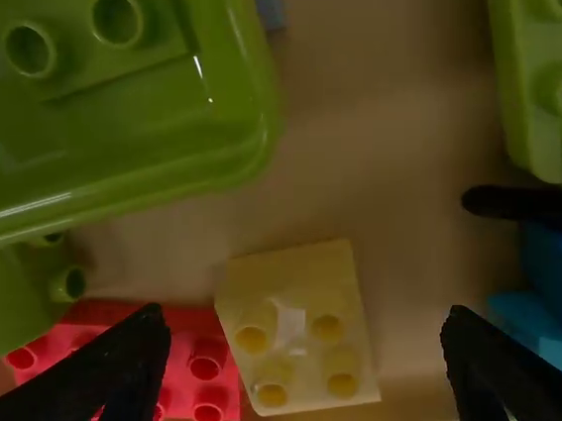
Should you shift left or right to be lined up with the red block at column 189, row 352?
Left for the red block at column 189, row 352.
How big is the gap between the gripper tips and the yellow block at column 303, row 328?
Looks like 0.6 centimetres.
